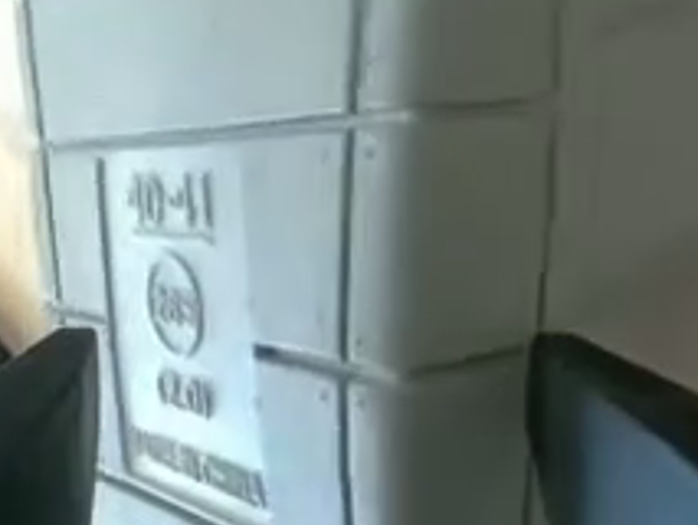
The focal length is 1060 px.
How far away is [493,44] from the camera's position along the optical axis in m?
0.101

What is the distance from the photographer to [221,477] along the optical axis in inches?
4.77

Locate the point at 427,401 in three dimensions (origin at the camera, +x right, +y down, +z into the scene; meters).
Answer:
(0.007, 0.013, 0.105)

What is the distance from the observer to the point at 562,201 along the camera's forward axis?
0.112 m

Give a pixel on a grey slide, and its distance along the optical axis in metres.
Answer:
(309, 182), 0.105 metres

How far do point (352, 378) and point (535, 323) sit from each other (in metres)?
0.020

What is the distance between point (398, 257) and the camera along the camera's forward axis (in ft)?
0.330

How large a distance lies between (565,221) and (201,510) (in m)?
0.053

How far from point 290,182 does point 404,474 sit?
0.031 m

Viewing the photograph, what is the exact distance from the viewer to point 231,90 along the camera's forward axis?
110mm

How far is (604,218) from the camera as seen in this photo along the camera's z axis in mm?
118

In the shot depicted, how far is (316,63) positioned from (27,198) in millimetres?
202

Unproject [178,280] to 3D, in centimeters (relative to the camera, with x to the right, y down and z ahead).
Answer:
(-2.0, 0.2, 12.0)

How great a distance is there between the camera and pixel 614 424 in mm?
90

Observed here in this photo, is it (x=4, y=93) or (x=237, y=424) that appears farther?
(x=4, y=93)

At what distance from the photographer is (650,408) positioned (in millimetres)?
89

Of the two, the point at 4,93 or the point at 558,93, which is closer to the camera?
the point at 558,93
